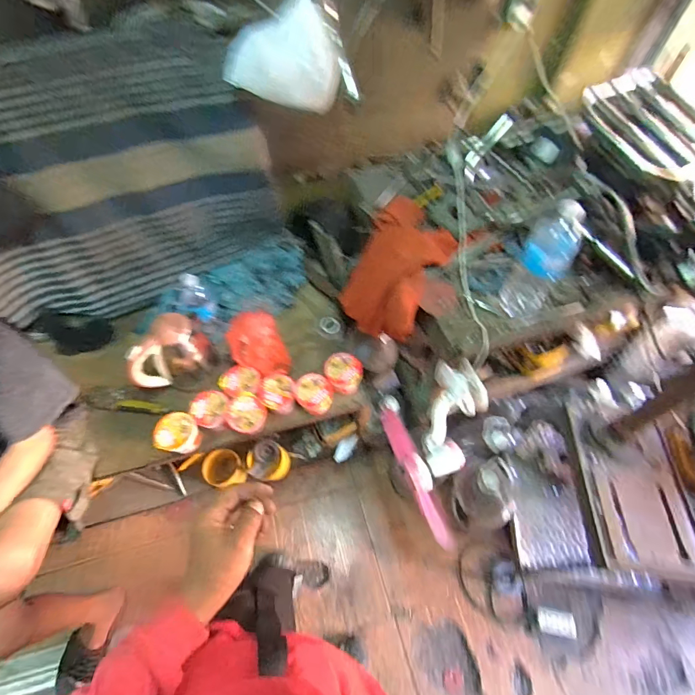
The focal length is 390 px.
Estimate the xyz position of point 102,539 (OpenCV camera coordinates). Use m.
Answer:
(-0.777, 0.610, 1.230)

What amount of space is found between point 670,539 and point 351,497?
2.767 ft

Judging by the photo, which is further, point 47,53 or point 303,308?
point 303,308

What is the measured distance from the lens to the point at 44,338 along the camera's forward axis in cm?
107.6

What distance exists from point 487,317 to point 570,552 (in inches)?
27.40

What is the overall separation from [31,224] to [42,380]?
0.443 meters

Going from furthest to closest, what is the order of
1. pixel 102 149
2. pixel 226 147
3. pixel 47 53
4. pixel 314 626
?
1. pixel 314 626
2. pixel 226 147
3. pixel 102 149
4. pixel 47 53

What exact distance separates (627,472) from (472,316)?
0.529 metres

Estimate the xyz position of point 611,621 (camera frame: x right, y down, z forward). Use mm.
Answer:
(750, 780, 1102)

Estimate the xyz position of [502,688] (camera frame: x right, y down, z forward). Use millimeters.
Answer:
(413, 907, 1032)

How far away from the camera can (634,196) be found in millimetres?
833

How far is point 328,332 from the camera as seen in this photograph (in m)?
1.140

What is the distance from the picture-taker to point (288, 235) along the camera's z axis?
1196 mm

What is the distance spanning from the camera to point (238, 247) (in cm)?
117.5

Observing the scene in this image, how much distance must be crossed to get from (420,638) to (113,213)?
1.430 meters

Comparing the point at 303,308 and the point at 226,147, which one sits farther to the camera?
the point at 303,308

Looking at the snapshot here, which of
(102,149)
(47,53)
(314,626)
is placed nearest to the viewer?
(47,53)

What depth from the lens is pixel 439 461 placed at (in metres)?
0.799

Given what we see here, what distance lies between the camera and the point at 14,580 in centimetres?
62.4

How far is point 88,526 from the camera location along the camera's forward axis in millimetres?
1192

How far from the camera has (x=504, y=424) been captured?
1081mm

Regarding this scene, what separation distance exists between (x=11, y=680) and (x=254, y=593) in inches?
36.61
